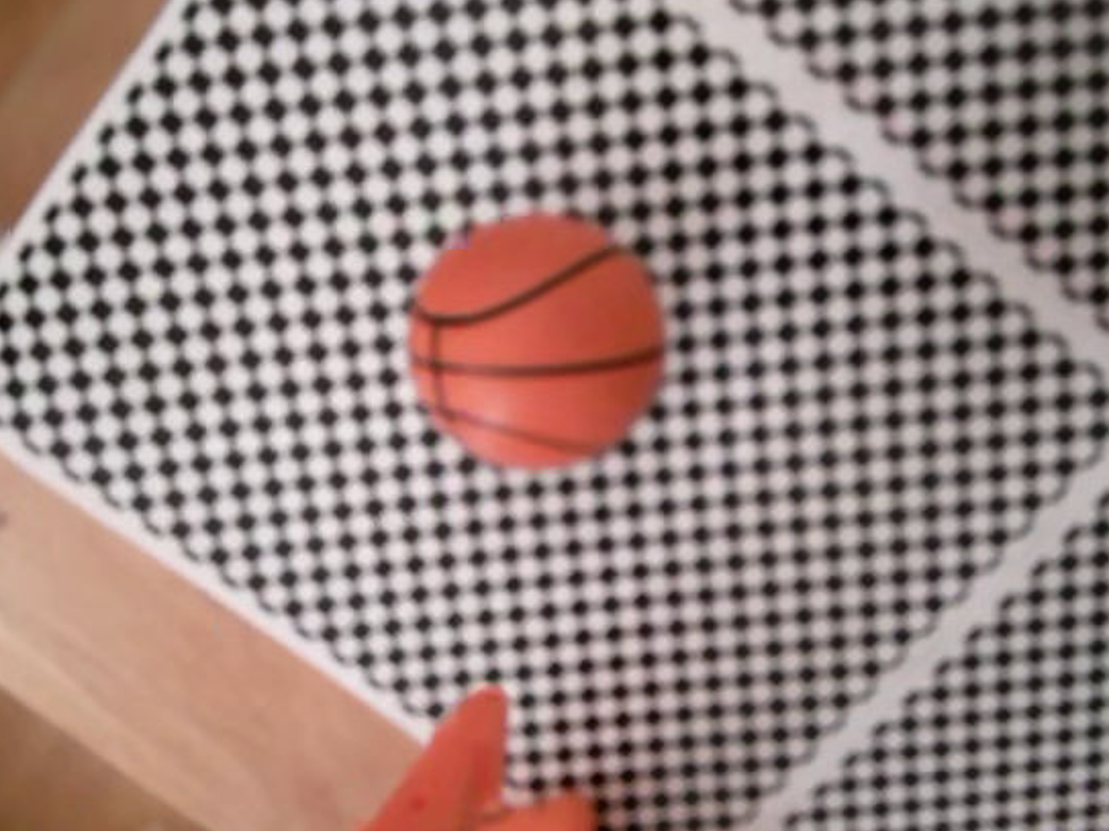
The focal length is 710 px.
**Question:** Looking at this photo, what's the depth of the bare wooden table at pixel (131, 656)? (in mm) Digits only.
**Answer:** 222

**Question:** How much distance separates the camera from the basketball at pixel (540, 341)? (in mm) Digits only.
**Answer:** 144

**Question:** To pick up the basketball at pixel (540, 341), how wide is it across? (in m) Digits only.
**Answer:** 0.056

